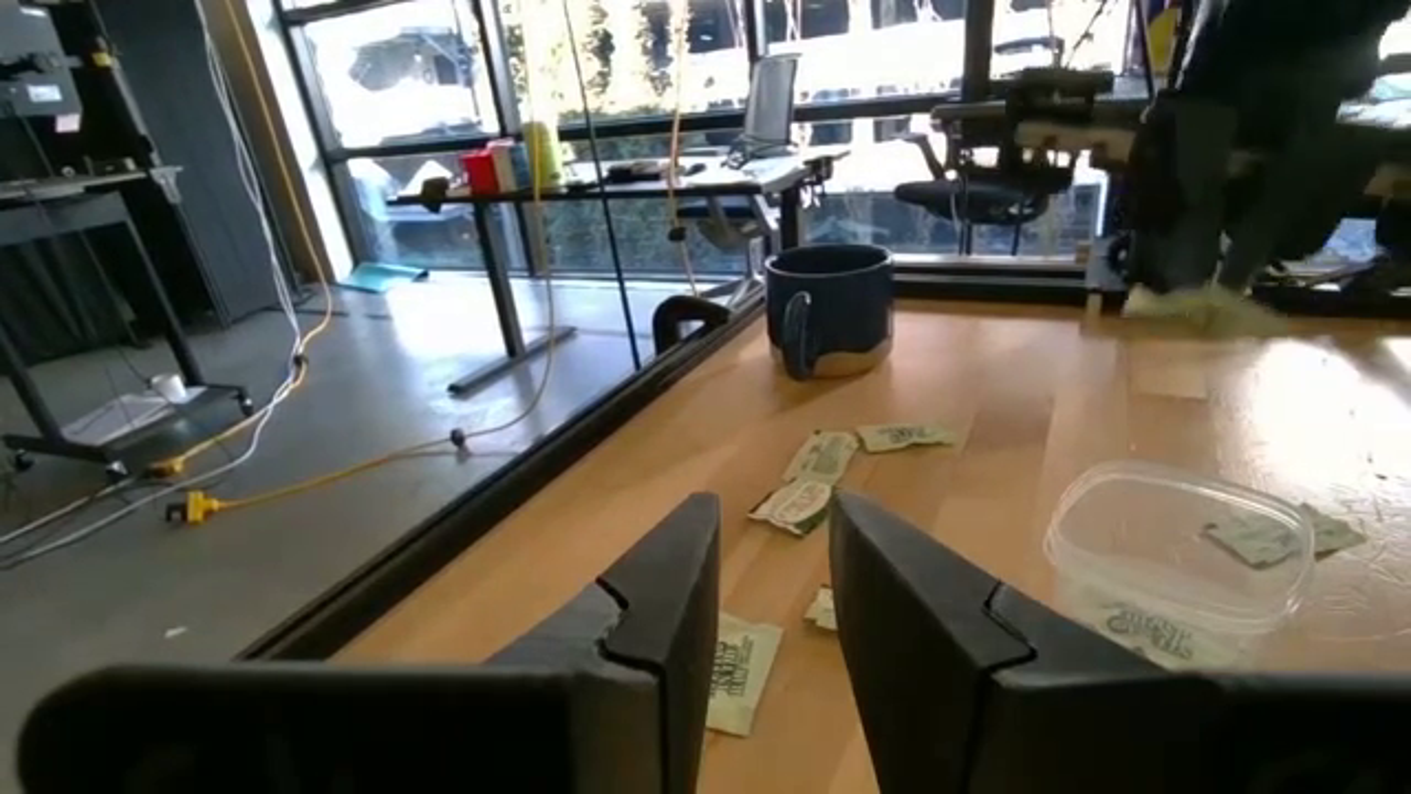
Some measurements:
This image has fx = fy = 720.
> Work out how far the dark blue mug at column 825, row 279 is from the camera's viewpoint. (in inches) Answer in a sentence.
By my estimate, the dark blue mug at column 825, row 279 is 21.4 inches from the camera.
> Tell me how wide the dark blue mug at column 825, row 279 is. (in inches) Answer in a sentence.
The width across the dark blue mug at column 825, row 279 works out to 4.0 inches.
